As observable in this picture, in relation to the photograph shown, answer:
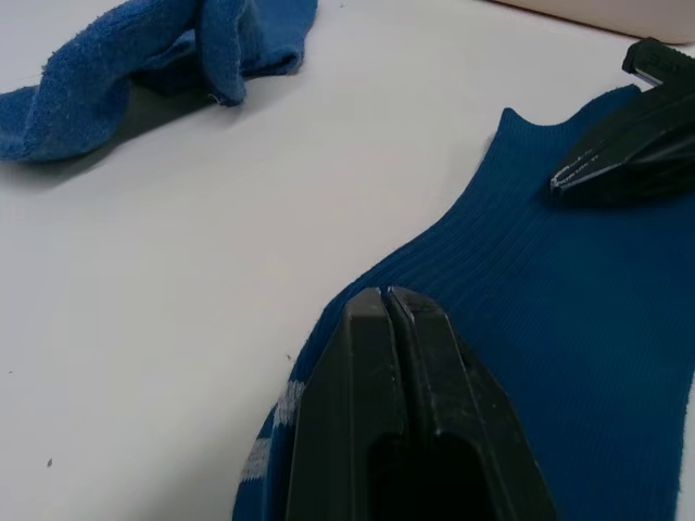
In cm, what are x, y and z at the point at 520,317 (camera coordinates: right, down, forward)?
(4.6, 1.5, 11.1)

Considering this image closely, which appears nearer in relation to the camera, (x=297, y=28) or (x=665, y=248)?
(x=665, y=248)

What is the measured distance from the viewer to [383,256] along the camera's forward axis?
5.31 inches

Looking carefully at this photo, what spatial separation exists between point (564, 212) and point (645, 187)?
28 millimetres

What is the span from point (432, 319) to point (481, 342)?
35 millimetres

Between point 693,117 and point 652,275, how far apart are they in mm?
54

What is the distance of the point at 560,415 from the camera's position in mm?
93

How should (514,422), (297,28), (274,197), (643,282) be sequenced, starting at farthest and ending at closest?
(297,28) → (274,197) → (643,282) → (514,422)

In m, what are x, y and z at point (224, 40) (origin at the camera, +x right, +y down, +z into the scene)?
(-0.046, -0.081, 0.159)

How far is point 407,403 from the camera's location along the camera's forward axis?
63 mm

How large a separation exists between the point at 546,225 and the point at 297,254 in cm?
8.1

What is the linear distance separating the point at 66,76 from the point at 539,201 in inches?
6.33

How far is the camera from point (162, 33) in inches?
6.13

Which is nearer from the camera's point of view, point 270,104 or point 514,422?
point 514,422

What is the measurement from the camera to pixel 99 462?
9.1cm

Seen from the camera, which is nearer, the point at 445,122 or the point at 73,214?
the point at 73,214

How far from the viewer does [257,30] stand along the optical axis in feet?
0.675

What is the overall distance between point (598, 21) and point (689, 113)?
0.219m

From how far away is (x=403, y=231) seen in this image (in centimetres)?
14.4

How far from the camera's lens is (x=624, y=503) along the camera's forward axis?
0.081 meters

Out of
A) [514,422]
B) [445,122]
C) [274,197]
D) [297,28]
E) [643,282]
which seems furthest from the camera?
[297,28]

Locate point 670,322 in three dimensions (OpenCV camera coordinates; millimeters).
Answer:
(87, 17, 113)

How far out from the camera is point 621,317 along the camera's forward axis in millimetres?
113
